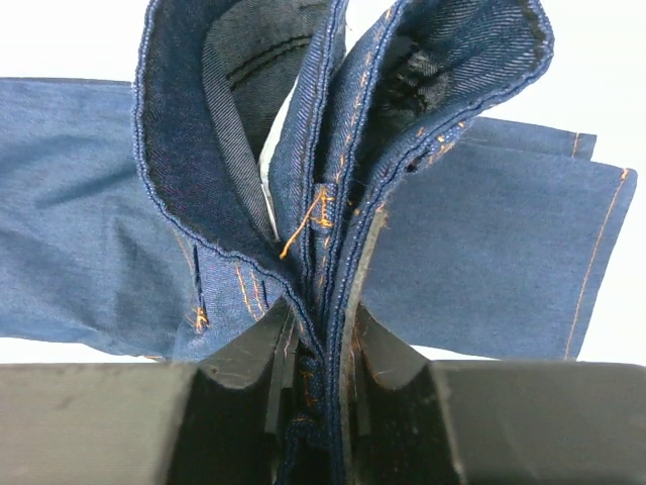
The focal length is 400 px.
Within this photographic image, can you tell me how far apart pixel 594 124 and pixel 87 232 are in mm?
378

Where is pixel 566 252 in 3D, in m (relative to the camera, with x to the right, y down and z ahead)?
(0.172, 0.008, 0.275)

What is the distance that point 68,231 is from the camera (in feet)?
0.993

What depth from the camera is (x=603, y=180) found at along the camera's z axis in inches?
10.49

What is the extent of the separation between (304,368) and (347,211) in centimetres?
3.9

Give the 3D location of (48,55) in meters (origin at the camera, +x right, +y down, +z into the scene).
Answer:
(-0.192, -0.132, 0.278)

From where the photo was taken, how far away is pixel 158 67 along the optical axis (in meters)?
0.107

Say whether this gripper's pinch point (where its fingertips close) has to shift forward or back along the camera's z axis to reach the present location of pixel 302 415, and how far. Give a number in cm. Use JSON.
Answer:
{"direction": "back", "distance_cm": 5.8}

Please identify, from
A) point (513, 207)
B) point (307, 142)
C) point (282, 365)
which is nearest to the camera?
point (282, 365)

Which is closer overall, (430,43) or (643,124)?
(430,43)

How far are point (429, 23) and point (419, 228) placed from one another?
18.0 cm

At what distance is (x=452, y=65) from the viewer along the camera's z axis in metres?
0.111

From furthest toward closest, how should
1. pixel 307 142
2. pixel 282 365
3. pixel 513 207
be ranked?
pixel 513 207
pixel 307 142
pixel 282 365

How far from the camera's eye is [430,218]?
0.899 feet

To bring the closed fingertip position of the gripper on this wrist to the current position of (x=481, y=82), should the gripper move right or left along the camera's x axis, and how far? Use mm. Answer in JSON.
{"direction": "right", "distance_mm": 45}

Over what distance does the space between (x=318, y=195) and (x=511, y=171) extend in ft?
0.703

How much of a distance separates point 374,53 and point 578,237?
0.814 ft

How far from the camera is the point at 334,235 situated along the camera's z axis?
95 mm

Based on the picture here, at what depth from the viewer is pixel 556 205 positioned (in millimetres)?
270

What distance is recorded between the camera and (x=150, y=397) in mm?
31

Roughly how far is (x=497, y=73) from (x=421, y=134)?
2.9cm

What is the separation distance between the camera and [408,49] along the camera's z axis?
0.115 meters

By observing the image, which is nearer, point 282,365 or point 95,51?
point 282,365

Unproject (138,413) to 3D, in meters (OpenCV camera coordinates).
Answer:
(-0.014, 0.013, 0.031)

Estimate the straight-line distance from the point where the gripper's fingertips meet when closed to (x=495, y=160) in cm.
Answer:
18.2

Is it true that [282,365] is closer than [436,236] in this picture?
Yes

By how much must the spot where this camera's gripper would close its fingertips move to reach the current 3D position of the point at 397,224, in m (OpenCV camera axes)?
(0.055, -0.030, 0.124)
